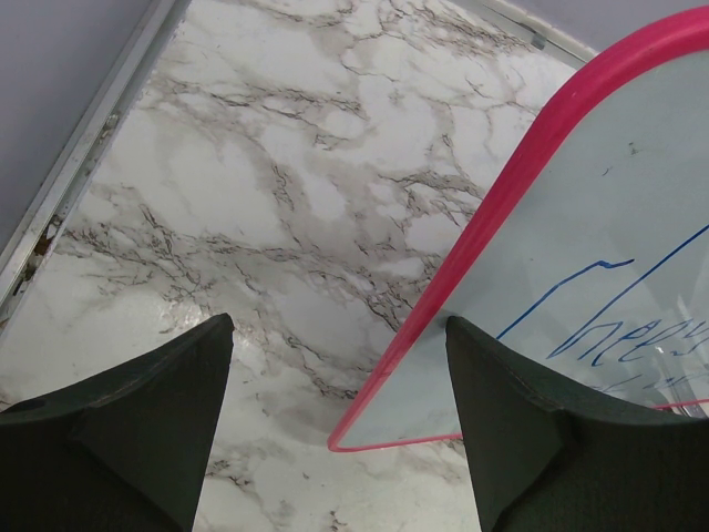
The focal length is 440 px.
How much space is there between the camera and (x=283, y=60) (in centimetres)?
37.3

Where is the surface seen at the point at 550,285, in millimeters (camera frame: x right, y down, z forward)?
(62, 5, 139)

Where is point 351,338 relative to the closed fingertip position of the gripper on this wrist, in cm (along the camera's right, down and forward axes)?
(0.2, 3.4, 19.2)

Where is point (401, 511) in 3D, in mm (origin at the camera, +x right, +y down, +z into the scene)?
(33, 181, 325)

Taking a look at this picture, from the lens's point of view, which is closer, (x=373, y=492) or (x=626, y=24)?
(x=373, y=492)

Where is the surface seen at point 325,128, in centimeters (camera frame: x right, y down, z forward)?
(-2.8, -12.3, 37.1)

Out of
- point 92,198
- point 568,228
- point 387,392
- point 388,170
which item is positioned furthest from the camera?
point 388,170

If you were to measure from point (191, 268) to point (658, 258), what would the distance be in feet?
0.93

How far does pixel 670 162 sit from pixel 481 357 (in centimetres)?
6.2

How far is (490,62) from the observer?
0.44m

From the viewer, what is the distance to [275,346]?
0.32 metres

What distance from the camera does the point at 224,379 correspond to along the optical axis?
0.14m

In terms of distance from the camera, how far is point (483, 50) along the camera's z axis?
0.44m

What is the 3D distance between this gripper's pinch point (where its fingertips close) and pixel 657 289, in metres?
0.12

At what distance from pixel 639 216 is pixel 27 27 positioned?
1.081 ft

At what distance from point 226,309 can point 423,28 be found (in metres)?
0.33

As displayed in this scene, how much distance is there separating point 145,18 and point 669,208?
1.351ft

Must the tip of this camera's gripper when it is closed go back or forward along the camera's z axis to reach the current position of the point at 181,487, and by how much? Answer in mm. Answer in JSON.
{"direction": "back", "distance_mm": 44}

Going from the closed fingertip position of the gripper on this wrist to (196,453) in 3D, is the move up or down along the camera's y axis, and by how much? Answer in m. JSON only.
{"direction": "down", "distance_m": 0.030}

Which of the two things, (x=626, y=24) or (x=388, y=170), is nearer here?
(x=388, y=170)

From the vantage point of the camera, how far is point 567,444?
2.51 inches

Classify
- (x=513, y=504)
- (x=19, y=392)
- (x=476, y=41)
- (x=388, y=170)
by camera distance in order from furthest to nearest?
(x=476, y=41)
(x=388, y=170)
(x=19, y=392)
(x=513, y=504)

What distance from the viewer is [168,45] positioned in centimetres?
34.7

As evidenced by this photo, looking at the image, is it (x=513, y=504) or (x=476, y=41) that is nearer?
(x=513, y=504)

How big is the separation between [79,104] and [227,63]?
0.387 feet

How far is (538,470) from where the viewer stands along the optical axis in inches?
2.90

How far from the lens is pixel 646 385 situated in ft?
0.95
